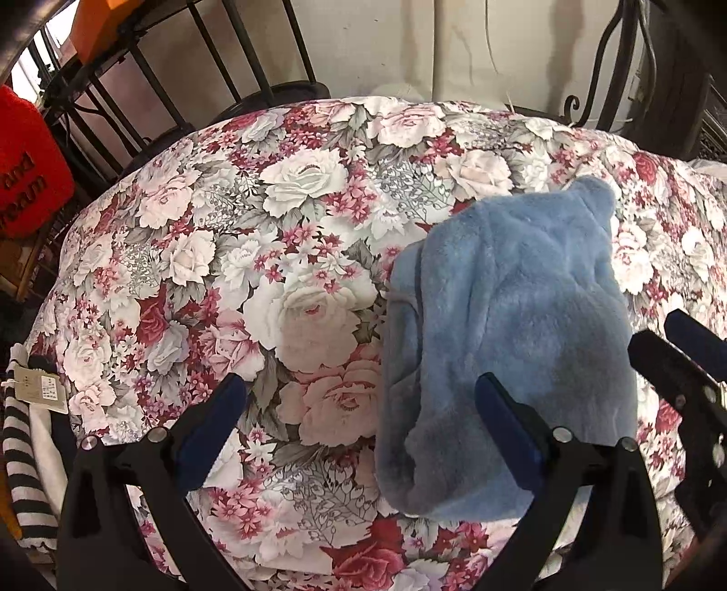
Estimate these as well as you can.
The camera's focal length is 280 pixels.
In camera coordinates, the point at x=356, y=448 has a depth of 19.5 cm.
The distance from the camera to the point at x=366, y=328 is 22.8 cm.
In this photo, of the point at x=256, y=443 and the point at x=221, y=167, the more distant one is the point at x=221, y=167.
